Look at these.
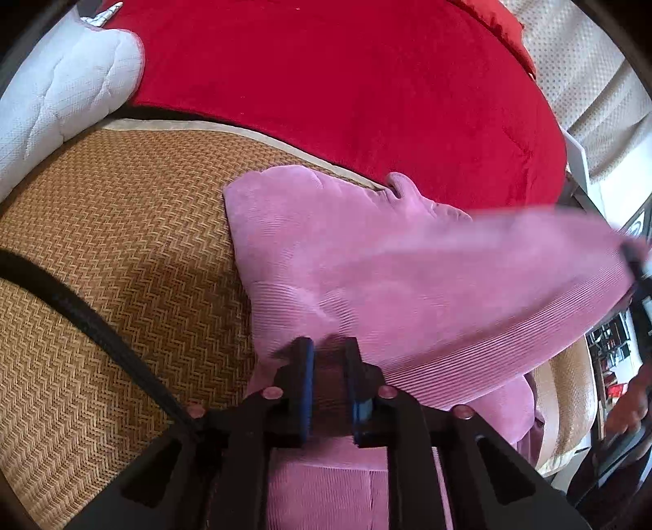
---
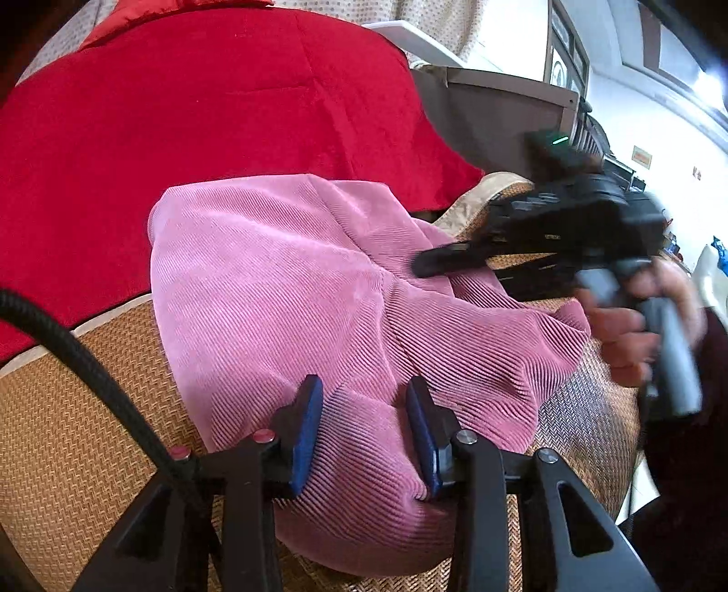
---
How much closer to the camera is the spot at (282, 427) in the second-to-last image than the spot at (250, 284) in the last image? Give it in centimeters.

7.2

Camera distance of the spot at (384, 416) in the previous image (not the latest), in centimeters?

7.0

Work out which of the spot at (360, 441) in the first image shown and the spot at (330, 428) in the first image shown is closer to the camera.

spot at (360, 441) in the first image shown

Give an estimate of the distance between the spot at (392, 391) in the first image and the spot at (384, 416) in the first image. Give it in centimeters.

0.9

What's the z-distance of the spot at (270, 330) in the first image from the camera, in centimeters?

12.3

